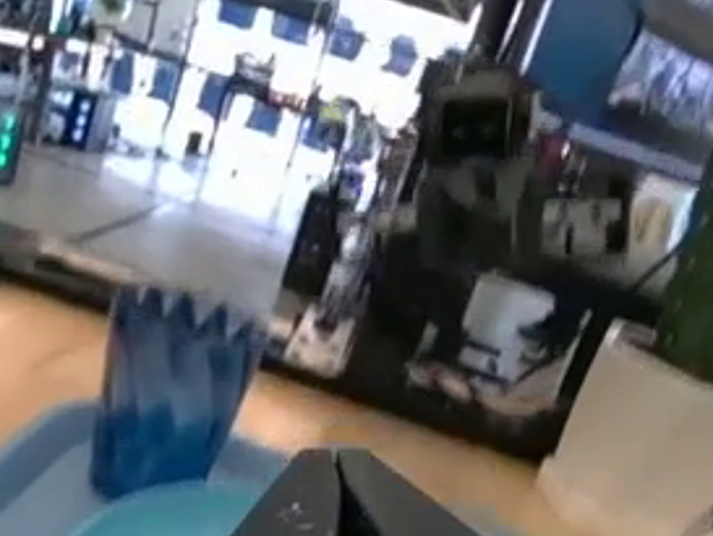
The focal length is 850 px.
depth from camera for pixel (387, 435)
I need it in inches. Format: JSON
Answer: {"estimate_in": 28.1}
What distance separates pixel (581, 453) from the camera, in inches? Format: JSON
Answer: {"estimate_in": 26.3}
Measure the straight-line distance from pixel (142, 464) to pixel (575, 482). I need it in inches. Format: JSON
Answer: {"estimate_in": 14.2}
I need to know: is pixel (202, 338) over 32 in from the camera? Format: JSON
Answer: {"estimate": false}
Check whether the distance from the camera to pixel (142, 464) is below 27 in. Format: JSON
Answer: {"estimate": true}
